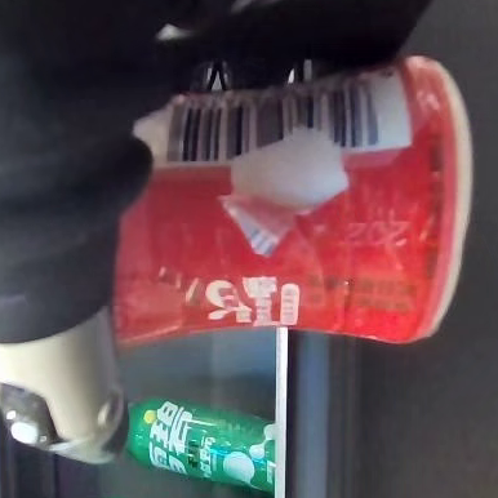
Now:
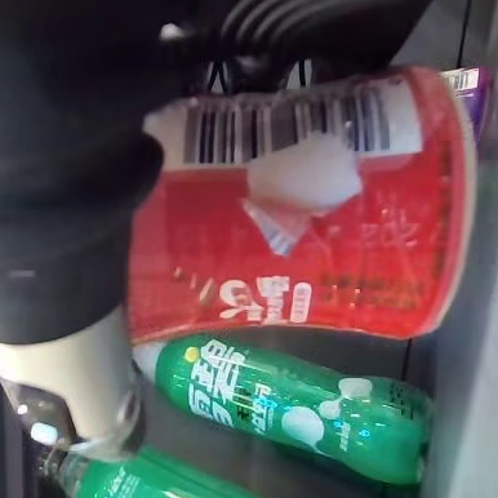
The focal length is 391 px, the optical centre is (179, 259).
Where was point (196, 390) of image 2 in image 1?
[155, 447]
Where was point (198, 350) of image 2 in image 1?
[154, 412]
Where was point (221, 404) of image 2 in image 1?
[175, 456]
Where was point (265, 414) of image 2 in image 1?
[209, 461]
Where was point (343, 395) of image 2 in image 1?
[267, 438]
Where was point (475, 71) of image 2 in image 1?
hidden
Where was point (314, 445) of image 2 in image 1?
[249, 482]
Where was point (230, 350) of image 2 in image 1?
[180, 410]
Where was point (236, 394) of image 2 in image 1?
[187, 446]
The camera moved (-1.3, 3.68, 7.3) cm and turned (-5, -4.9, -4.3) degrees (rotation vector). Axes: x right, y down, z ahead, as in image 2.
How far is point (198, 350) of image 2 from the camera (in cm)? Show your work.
Match in image 1: (154, 412)
Lens distortion: small
Corrected for the turn = (154, 412) rotated by (5, 4.9, 4.3) degrees = (178, 373)
Disparity in y = 373 - 350 = 23 px
Pixels from centre = 373 - 259 = 114 px
Depth = (focal length * move down - pixels from centre * move ahead) / disparity = (391 * 3.68 - 114 * 7.3) / 23 = (1438.88 - 832.2) / 23 = 606.68 / 23 = 26.4 cm
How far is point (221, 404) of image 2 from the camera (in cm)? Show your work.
Match in image 1: (175, 456)
Lens distortion: small
Corrected for the turn = (175, 456) rotated by (5, 4.9, 4.3) degrees = (195, 416)
Disparity in x = 195 - 221 = -26 px
Pixels from centre = 195 - 179 = 16 px
Depth = (focal length * move right - pixels from centre * move ahead) / disparity = (391 * (-1.3) - 16 * 7.3) / (-26) = (-508.3 - 116.8) / (-26) = -625.1 / (-26) = 24.0 cm
